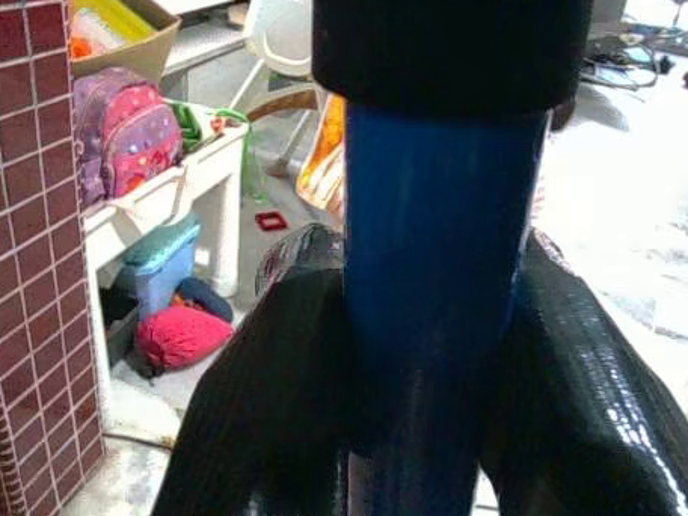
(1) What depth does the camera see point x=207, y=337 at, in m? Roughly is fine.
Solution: Approx. 1.21 metres.
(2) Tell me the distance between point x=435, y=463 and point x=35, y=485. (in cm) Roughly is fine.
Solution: Approx. 93 centimetres.
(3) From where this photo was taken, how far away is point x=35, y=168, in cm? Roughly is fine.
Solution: Approx. 65 centimetres.
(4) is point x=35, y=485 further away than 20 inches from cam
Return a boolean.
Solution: True
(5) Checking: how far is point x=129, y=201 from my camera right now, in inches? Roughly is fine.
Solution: Approx. 36 inches.
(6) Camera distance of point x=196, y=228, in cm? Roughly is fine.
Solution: Approx. 129 centimetres.
